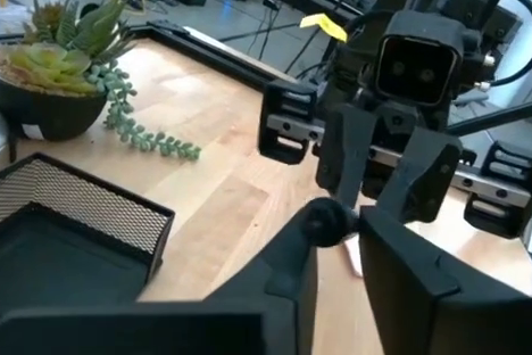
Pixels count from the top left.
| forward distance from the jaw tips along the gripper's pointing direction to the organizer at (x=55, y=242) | 11 centimeters |
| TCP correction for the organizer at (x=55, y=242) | left 18 centimeters, down 8 centimeters |
